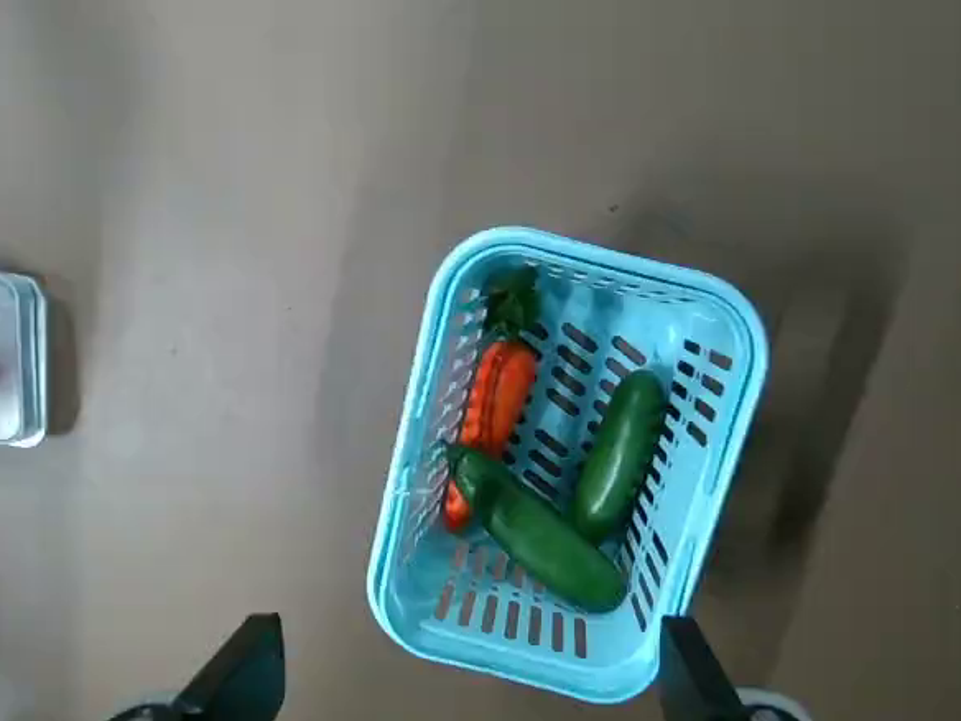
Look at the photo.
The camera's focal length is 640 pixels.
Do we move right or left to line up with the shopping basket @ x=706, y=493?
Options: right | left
right
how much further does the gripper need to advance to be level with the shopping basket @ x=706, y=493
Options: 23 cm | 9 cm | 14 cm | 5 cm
23 cm
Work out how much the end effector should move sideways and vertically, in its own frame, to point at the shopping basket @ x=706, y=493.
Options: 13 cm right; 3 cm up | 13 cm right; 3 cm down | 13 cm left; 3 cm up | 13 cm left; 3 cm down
13 cm right; 3 cm down
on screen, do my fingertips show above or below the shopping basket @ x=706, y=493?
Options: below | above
below
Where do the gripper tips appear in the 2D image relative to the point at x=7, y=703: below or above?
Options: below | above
above
